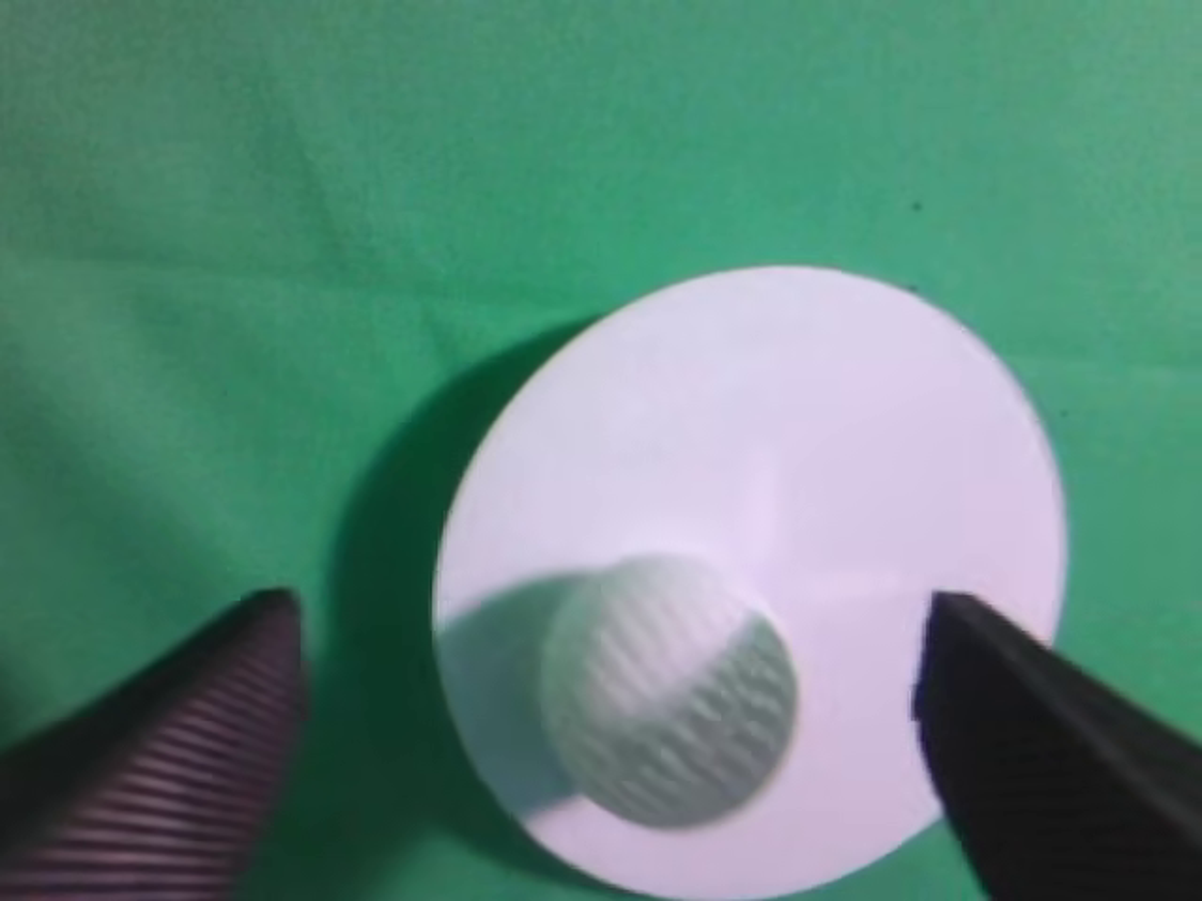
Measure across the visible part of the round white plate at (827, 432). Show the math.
True span ≈ 12.0 cm
Edge pixels: (565, 860), (918, 299)
Span in pixels = √((918 − 565)² + (860 − 299)²) = 663 px
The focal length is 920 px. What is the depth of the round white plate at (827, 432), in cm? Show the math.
Distance from the camera = focal length × true span / span in pixels = 920 × 12.0 / 663 = 16.7 cm
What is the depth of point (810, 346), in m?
0.17
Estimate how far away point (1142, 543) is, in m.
0.18
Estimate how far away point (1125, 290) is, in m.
0.18
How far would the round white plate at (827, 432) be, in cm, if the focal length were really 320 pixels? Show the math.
Distance from the camera = focal length × true span / span in pixels = 320 × 12.0 / 663 = 5.8 cm
